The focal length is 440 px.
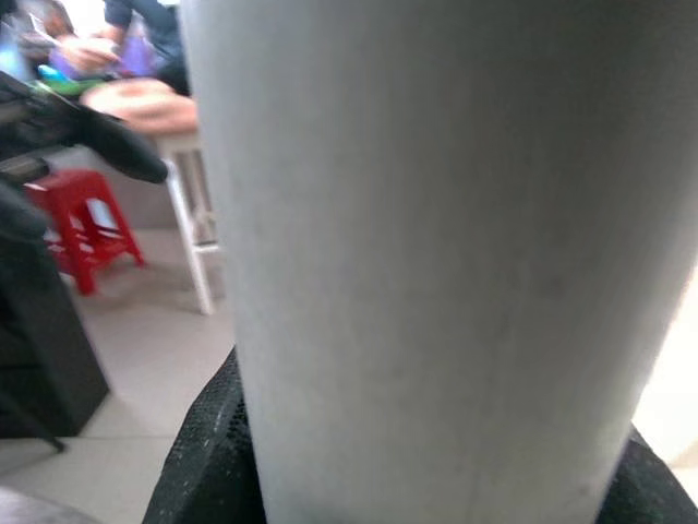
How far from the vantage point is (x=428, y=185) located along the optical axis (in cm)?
4.4

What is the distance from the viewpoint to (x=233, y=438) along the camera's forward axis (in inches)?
2.45

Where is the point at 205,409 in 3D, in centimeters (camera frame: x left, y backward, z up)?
(2.2, -6.7, -2.3)

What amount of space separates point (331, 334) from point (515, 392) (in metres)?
0.023

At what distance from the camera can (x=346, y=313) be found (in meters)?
0.051

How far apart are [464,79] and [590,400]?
4.2cm

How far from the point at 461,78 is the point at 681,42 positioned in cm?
2.0

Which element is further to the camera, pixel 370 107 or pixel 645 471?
pixel 645 471

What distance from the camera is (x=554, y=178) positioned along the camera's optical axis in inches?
1.69

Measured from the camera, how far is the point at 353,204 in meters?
0.046

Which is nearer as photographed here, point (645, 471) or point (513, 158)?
point (513, 158)

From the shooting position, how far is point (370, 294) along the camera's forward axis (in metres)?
0.049

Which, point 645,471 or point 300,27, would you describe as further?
point 645,471

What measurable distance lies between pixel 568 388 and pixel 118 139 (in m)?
0.277

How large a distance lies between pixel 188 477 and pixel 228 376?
18mm

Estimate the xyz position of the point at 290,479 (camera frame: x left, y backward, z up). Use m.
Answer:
(0.008, -0.060, -0.030)

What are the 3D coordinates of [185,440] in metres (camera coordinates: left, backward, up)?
(0.023, -0.062, -0.026)

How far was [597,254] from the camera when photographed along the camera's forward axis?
0.046 meters

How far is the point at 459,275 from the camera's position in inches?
1.86

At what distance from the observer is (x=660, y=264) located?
49 mm
